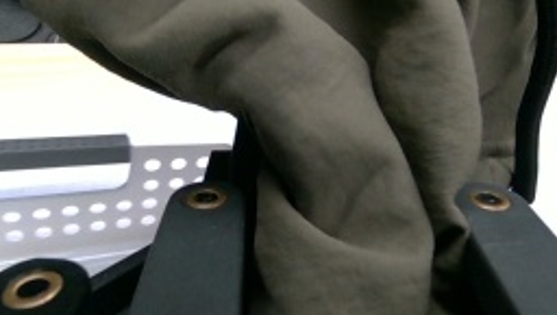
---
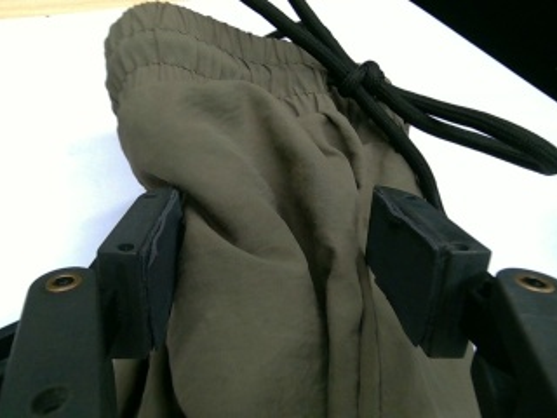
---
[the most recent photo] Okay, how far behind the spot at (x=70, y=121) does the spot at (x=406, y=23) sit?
approx. 216 mm
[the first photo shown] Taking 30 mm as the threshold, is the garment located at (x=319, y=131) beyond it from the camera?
yes
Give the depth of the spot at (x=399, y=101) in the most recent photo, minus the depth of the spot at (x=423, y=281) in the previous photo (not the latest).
71 mm
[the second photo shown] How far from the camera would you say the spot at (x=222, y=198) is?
approx. 93 mm
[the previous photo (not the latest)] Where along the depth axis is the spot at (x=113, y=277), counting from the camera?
approx. 71 mm
